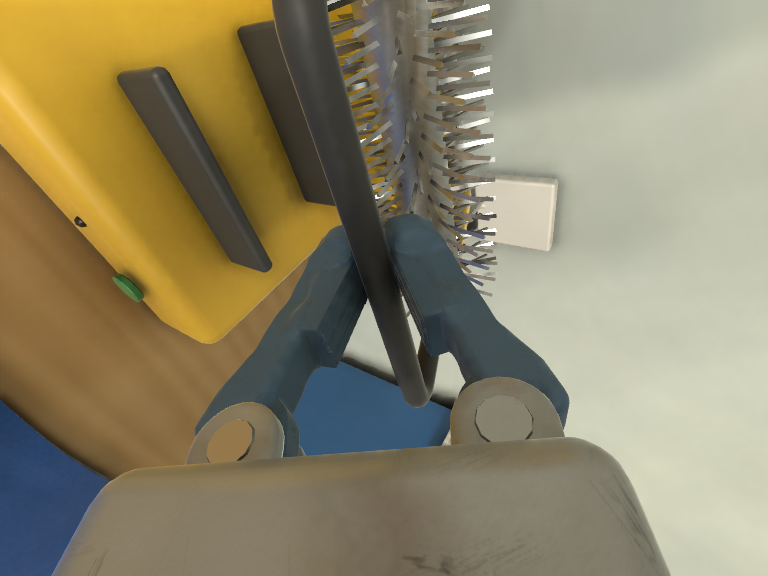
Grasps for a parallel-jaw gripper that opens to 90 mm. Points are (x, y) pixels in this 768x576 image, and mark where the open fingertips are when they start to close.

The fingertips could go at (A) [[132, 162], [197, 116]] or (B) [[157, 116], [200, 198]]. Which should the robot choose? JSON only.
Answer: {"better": "A", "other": "too_narrow"}

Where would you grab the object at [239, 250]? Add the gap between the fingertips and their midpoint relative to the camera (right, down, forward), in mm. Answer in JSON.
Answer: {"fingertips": [[123, 186], [228, 140]], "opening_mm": 55, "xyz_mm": [-94, -59, 176]}

